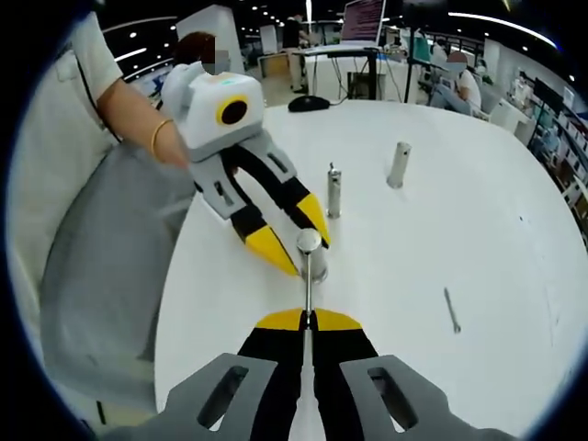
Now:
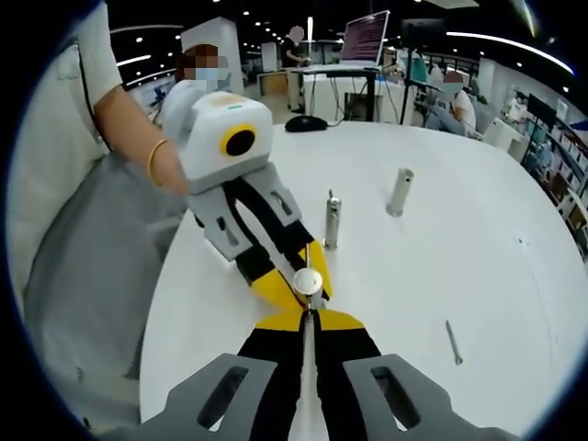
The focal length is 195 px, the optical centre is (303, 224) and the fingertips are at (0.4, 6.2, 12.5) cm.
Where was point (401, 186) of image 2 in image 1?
[399, 159]
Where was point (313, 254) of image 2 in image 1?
[311, 210]
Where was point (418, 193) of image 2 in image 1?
[418, 167]
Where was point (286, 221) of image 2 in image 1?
[283, 179]
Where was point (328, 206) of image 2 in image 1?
[329, 177]
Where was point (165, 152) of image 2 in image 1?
[167, 131]
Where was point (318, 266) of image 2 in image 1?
[317, 224]
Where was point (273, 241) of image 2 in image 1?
[272, 198]
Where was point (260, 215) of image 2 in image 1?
[259, 177]
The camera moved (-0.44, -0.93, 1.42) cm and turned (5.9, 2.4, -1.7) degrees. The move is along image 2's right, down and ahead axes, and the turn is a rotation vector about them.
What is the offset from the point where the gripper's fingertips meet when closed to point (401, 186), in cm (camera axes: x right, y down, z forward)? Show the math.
In image 1: (399, 159)
Lens distortion: too large to triangulate
Depth ≈ 21.2 cm
Right of the camera ≈ 11.8 cm
Down from the camera ≈ -4.6 cm
From the fingertips = (right, down, depth) − fingertips = (11.8, -4.6, 21.2) − (0.4, 6.2, 12.5) = (11.4, -10.8, 8.7) cm
Between the fingers? no
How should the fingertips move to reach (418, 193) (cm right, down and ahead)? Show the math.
In image 1: (418, 167)
Lens distortion: too large to triangulate
Depth ≈ 27.6 cm
Right of the camera ≈ 18.8 cm
Down from the camera ≈ -5.0 cm
From the fingertips = (right, down, depth) − fingertips = (18.8, -5.0, 27.6) − (0.4, 6.2, 12.5) = (18.4, -11.2, 15.1) cm
Between the fingers? no
